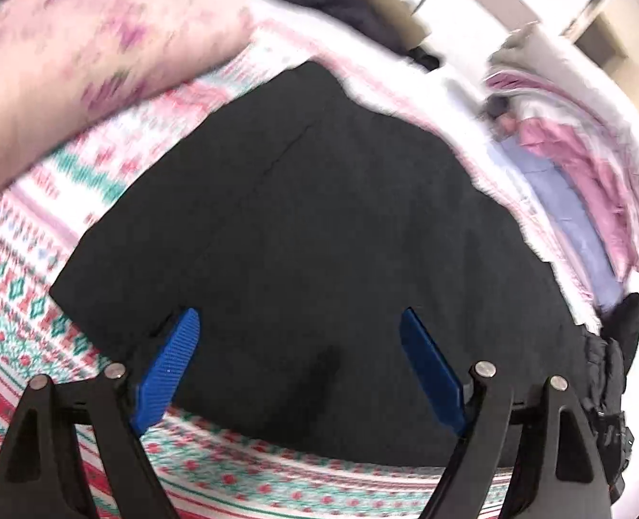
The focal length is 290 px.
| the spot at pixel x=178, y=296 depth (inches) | 6 |
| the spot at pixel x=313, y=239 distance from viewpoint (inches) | 8 |
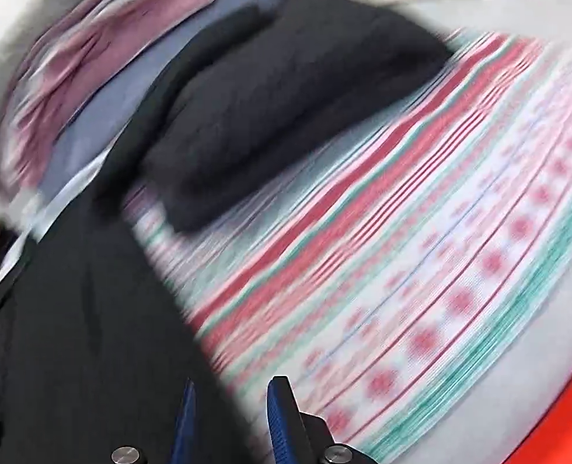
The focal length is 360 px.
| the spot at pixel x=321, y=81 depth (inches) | 13 |
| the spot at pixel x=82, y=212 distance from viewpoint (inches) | 23 |
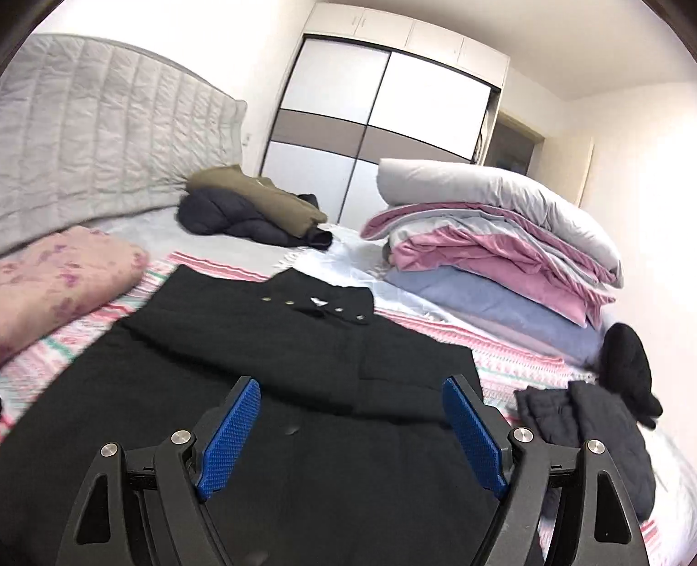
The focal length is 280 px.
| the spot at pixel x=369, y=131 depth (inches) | 78 |
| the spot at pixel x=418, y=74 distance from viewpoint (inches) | 69 |
